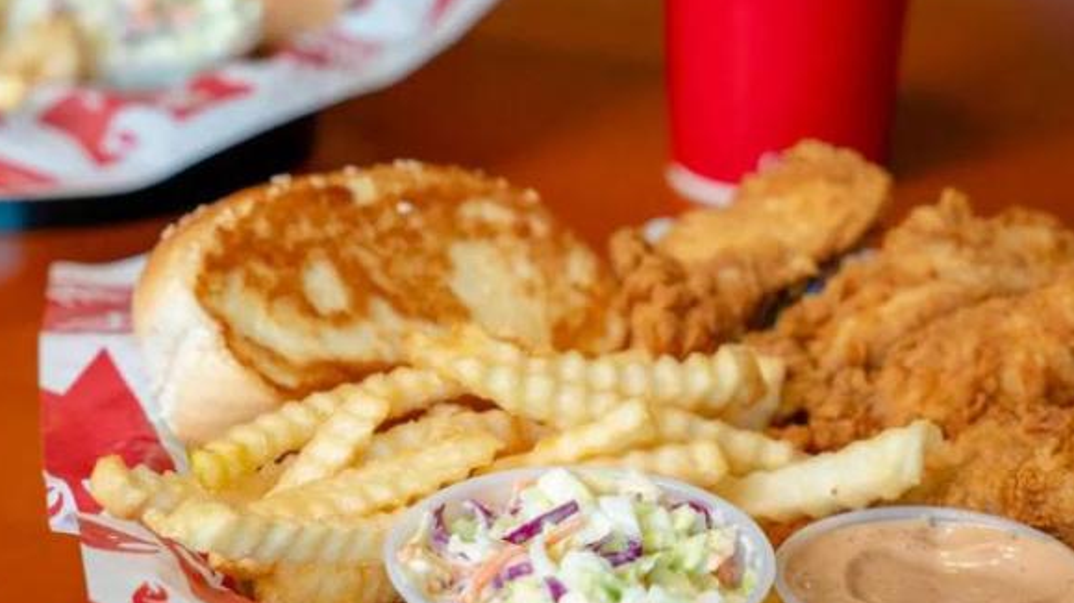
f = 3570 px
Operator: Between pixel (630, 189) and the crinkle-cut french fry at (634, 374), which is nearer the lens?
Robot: The crinkle-cut french fry at (634, 374) is closer to the camera.
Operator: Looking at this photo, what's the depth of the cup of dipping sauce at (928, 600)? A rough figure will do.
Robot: Roughly 69 cm.
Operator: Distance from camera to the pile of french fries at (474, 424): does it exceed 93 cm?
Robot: No
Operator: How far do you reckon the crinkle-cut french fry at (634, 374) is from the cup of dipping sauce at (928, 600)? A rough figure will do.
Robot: It's about 8 cm.
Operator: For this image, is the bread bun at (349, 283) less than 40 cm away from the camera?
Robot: No
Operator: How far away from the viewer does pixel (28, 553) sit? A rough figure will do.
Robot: Maybe 76 cm.
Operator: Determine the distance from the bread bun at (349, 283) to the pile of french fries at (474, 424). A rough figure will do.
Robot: Straight line: 7 cm.
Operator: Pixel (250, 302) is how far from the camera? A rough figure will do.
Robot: Close to 76 cm.
